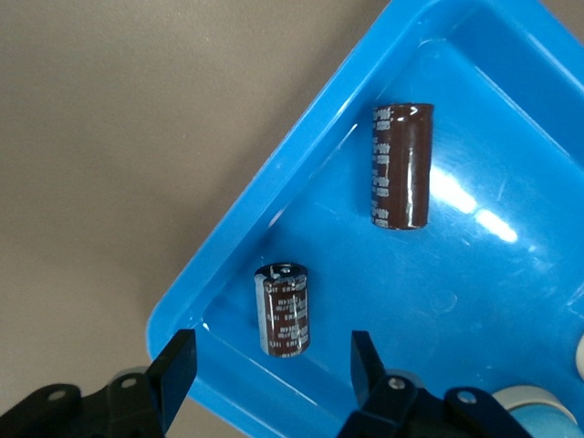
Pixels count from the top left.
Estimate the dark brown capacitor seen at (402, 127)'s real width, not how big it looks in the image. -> 3 centimeters
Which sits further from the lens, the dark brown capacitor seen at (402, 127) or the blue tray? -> the blue tray
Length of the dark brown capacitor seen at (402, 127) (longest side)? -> 6 centimeters
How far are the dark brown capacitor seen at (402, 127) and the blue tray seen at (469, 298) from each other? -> 12 centimeters
